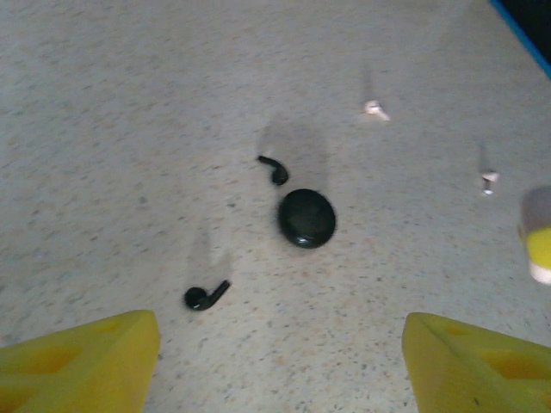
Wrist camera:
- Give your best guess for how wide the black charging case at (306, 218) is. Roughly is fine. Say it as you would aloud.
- five centimetres
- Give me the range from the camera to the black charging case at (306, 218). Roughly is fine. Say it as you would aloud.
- twenty-six centimetres
